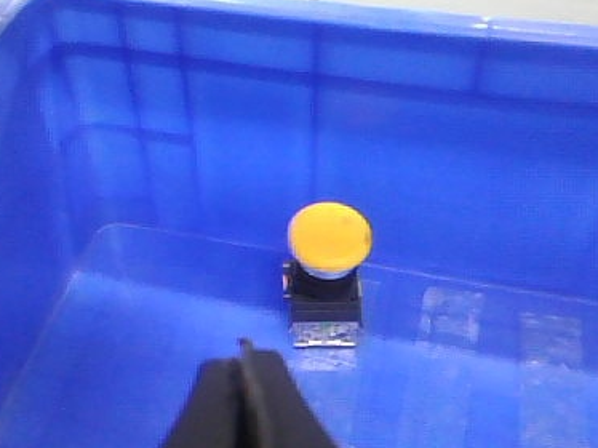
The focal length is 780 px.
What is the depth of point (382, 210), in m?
0.387
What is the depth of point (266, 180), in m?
0.394
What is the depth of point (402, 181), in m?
0.371
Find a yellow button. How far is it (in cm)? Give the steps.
Position in the image: (330, 234)
Edge pixels: (288, 237), (371, 237)
Size in the image = 371 - 288 = 83 px
True size ~ 3.6 cm
Depth = focal length * true size / size in the image = 780 * 3.6 / 83 = 33.8 cm
